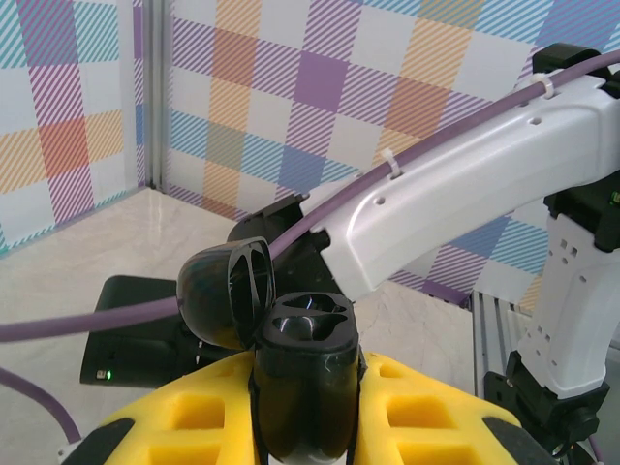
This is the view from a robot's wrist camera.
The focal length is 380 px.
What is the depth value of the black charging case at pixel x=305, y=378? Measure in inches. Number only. 2.5
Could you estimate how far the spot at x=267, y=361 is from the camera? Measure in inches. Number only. 2.7
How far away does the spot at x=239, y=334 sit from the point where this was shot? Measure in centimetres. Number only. 7.3
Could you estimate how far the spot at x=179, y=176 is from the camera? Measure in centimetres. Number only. 88.0
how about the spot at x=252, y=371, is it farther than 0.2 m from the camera no
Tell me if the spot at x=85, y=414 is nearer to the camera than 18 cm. no
